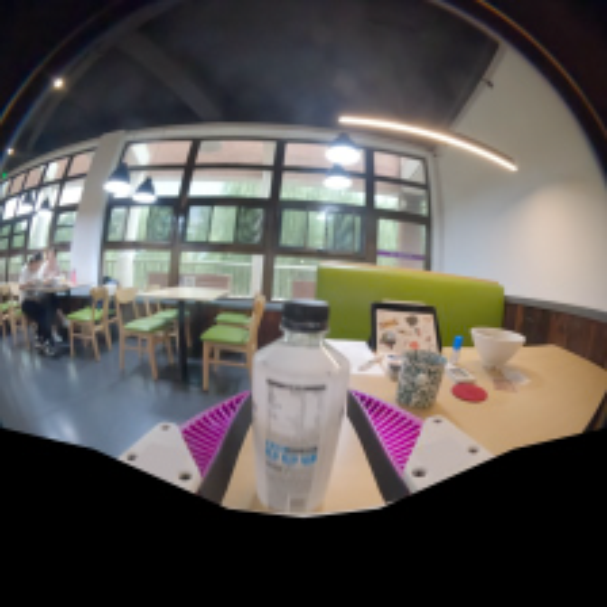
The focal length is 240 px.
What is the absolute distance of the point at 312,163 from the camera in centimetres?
304.6

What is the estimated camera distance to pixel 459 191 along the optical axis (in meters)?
2.17

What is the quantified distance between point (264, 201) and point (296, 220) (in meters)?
0.54

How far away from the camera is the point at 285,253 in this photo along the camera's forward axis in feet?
10.39

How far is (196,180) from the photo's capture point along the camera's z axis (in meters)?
2.85

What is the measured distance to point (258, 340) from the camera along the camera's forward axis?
2.92 meters

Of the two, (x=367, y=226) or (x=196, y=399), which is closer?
(x=196, y=399)

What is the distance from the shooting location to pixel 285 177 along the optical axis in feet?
10.01

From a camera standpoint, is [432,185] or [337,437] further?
[432,185]

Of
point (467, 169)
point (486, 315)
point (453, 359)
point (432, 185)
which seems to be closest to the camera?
point (453, 359)

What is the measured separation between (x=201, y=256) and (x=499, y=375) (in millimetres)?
3391

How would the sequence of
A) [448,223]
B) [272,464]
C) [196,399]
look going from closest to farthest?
1. [272,464]
2. [196,399]
3. [448,223]

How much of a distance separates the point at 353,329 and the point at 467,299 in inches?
29.75

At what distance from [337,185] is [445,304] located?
1833mm

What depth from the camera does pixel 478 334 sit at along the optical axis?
1.775 ft

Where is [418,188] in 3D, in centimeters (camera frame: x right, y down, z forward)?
(175.2, -175.6, 303.7)

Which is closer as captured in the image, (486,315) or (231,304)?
(486,315)

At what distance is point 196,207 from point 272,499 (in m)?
3.53

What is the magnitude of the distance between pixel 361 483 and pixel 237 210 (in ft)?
11.04

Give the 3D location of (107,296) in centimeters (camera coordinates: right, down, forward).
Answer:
(-220.7, -6.1, 192.8)

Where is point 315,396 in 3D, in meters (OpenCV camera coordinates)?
(0.006, 0.053, 0.124)

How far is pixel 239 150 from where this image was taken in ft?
9.41

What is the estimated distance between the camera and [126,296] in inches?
67.06
